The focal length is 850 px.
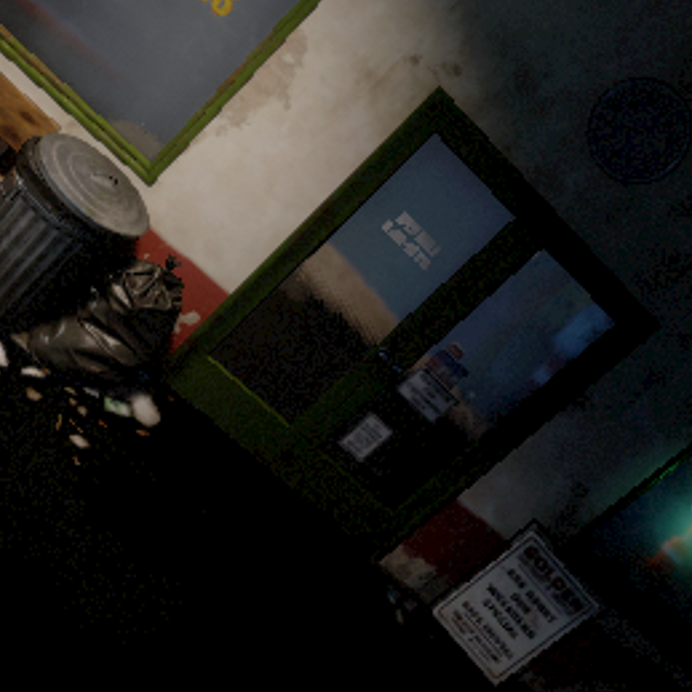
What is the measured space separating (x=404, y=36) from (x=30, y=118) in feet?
6.77

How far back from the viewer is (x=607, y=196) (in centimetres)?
478

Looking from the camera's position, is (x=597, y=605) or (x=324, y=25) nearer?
(x=324, y=25)

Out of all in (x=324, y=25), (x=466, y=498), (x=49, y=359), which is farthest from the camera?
(x=466, y=498)

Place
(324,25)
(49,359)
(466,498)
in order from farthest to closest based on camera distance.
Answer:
1. (466,498)
2. (49,359)
3. (324,25)

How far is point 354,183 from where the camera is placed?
4.99 metres

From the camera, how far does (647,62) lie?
4.47 m

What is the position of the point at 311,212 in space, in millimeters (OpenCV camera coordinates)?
(-167, -781, 5097)

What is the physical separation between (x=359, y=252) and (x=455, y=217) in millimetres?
624

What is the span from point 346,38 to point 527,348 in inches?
83.6

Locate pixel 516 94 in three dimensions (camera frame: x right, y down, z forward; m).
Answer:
(0.97, -1.40, 4.66)

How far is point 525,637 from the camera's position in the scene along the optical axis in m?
5.48

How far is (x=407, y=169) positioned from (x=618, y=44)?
138cm

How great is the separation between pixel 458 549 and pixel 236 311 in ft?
7.14

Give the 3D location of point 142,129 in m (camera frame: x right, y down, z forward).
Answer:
(-1.10, -1.23, 5.13)

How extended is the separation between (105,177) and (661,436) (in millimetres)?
3634

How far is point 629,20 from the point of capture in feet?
14.5

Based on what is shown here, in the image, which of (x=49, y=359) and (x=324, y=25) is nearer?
(x=324, y=25)

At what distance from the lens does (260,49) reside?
4.80m

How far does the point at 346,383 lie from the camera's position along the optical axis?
5561mm

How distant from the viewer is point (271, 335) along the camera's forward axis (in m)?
5.54

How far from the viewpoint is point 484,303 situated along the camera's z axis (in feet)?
17.2
